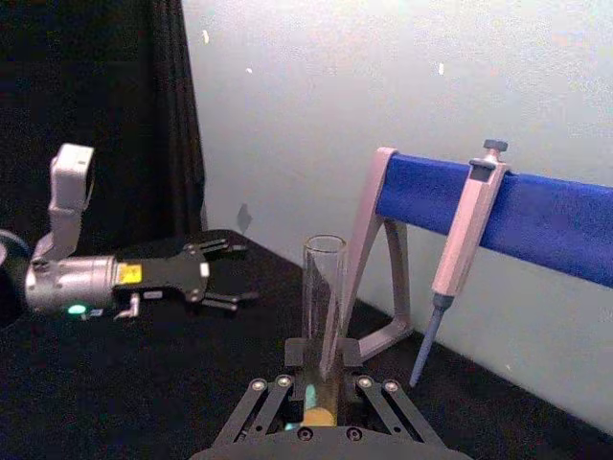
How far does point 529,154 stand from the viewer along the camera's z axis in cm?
40.2

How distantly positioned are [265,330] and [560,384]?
0.37m

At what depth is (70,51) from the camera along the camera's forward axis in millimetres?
825

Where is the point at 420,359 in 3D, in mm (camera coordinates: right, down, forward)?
(109, 120, 349)

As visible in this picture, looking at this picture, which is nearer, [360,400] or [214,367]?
[360,400]

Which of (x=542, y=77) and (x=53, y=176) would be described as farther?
(x=542, y=77)

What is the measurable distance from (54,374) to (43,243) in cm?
19.9

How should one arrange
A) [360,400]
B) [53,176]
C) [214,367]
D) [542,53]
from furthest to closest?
[214,367] → [542,53] → [53,176] → [360,400]

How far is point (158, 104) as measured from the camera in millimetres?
967

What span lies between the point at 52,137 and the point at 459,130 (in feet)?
2.82

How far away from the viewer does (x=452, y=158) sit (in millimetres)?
471

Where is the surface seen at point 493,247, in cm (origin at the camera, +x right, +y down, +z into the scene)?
(16.3, 1.5, 32.2)

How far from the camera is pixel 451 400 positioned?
42.8cm

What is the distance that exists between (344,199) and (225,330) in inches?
11.08

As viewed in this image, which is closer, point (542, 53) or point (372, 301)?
point (542, 53)

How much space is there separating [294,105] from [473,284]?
428 mm

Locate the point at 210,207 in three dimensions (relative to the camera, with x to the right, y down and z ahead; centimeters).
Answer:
(-26.1, -6.3, 105.1)

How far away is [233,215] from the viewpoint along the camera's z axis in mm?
954

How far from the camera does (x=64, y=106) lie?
2.774 feet

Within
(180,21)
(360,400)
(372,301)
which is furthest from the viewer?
(180,21)

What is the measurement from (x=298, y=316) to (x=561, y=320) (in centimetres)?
34.5

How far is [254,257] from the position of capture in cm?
80.3

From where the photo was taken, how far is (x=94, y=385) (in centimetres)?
43.7
